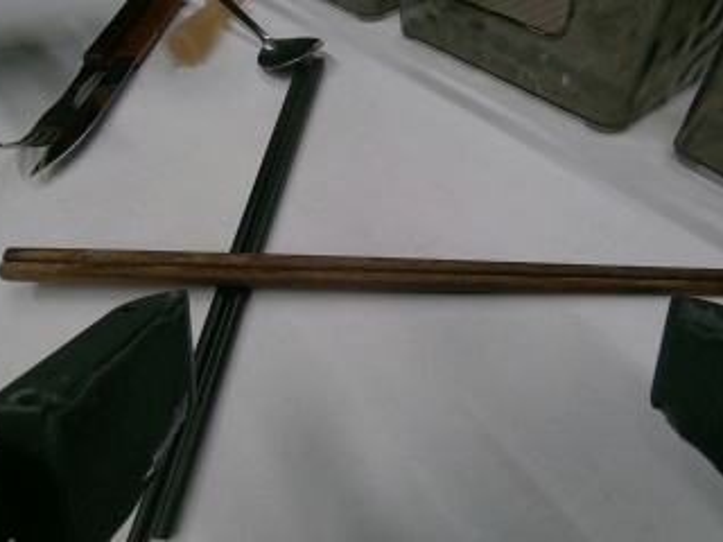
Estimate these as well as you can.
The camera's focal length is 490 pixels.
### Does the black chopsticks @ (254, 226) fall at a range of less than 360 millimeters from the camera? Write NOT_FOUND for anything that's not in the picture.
yes

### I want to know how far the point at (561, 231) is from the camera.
approx. 177 millimeters

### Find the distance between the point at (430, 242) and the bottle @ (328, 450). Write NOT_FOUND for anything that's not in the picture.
NOT_FOUND

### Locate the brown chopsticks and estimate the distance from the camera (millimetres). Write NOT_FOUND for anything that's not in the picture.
(369, 272), 168 millimeters

